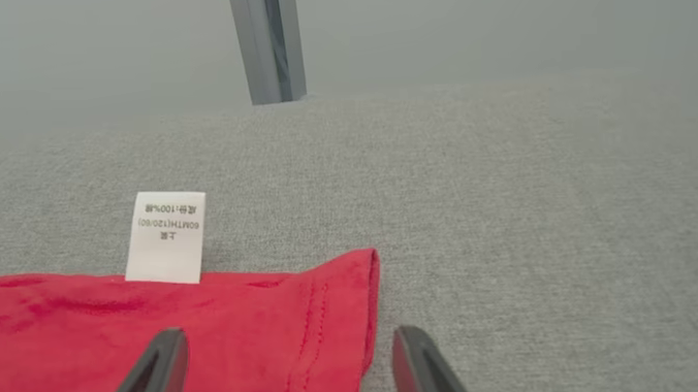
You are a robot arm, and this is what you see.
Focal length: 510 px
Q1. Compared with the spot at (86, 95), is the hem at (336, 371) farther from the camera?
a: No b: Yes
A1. a

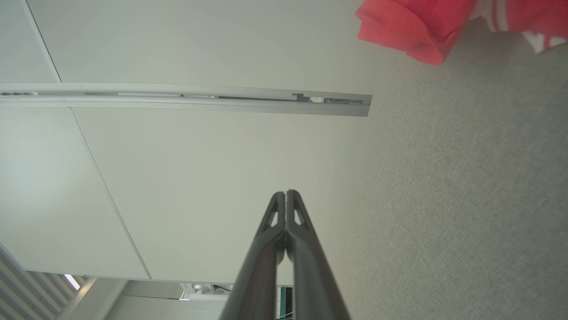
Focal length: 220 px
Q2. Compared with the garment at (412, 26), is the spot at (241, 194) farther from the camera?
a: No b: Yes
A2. b

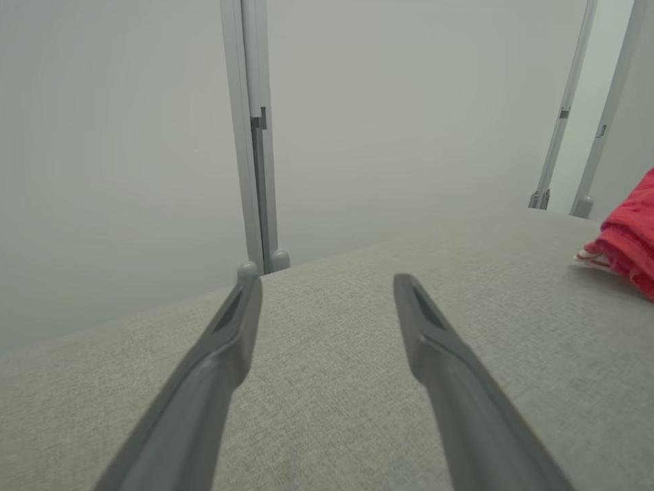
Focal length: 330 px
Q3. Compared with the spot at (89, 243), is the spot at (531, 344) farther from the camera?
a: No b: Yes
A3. a

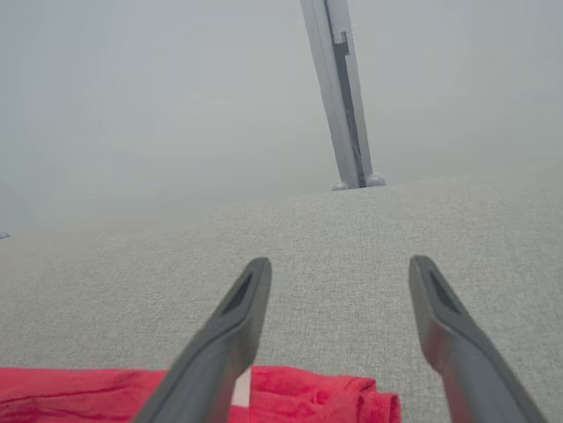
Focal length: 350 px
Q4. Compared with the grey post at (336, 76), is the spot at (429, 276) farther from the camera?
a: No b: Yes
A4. a

